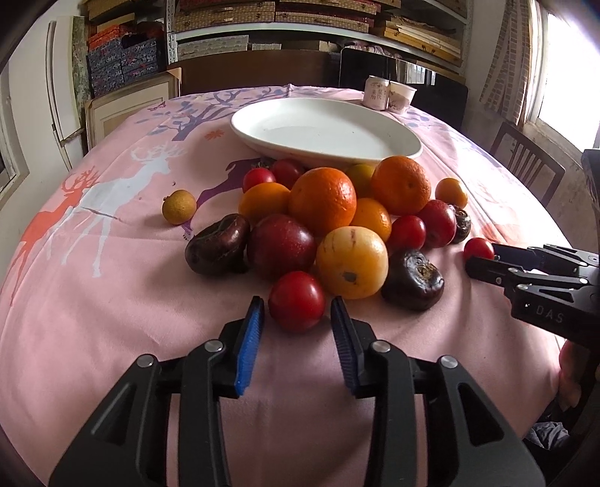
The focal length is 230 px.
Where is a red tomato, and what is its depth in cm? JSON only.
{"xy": [296, 301], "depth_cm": 10.8}
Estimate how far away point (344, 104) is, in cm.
35.4
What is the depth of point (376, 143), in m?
0.300
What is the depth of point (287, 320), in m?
0.110
